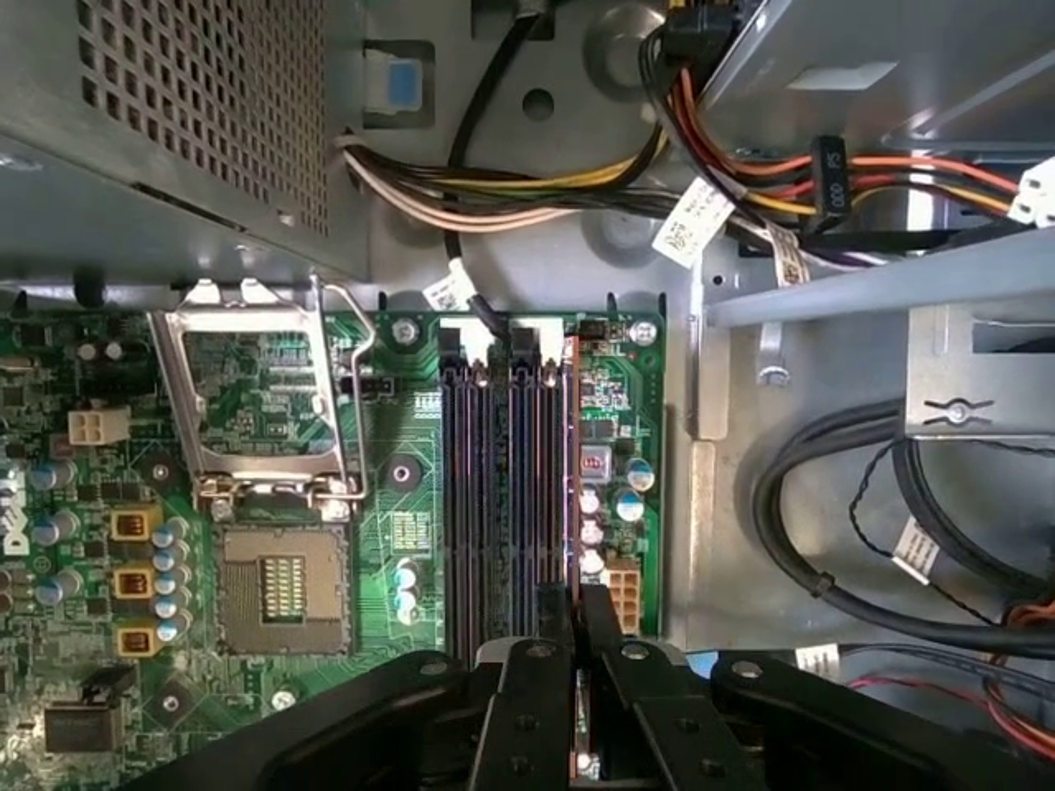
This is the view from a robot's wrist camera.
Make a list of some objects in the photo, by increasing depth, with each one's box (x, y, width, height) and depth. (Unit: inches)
black power connector: [661, 5, 79, 61]; 5.2 in
black cable: [892, 440, 158, 160]; 7.3 in
multicolored wire bundle: [338, 16, 679, 230]; 7.4 in
black RAM slot: [440, 338, 55, 326]; 7.6 in
metal CPU socket bracket: [148, 277, 228, 244]; 7.7 in
green computer motherboard: [0, 311, 664, 480]; 7.7 in
black cable: [443, 15, 98, 326]; 7.8 in
black cable: [783, 397, 120, 51]; 7.9 in
black cable: [752, 424, 303, 235]; 8.3 in

